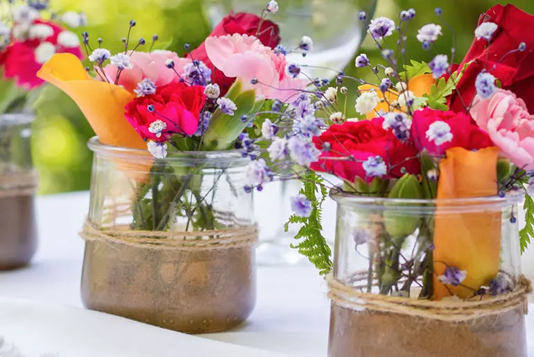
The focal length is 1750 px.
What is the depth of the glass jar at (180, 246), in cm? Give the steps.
Opposite edges: (179, 153), (179, 331)
Real size ≈ 6.8 cm
Apparent size = 331 − 153 = 178 px
Distance = focal length × real size / apparent size = 1750 × 6.8 / 178 = 66.9 cm
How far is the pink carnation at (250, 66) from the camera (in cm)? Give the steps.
Opposite edges: (206, 39), (299, 95)
Real size ≈ 4.0 cm
Apparent size = √((299 − 206)² + (95 − 39)²) = 109 px
Distance = focal length × real size / apparent size = 1750 × 4.0 / 109 = 64.2 cm
